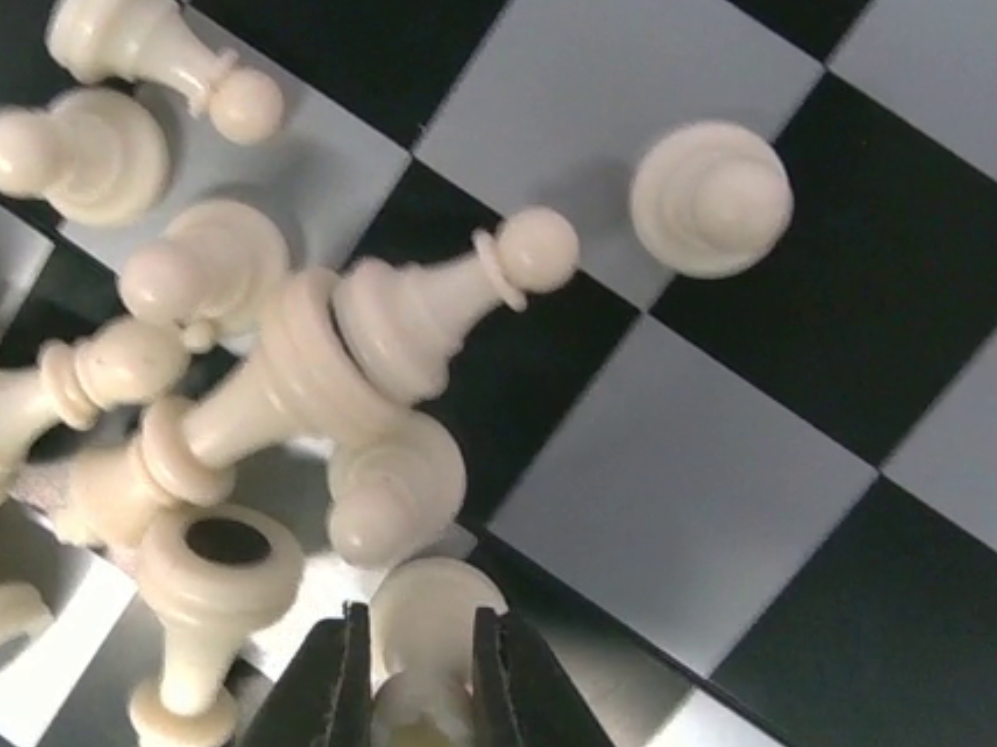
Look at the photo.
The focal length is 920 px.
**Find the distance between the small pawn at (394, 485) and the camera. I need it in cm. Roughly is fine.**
10cm.

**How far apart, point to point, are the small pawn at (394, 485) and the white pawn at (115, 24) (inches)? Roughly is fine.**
2in.

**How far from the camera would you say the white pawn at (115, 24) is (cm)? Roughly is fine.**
9cm.

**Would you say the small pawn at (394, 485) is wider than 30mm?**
No.

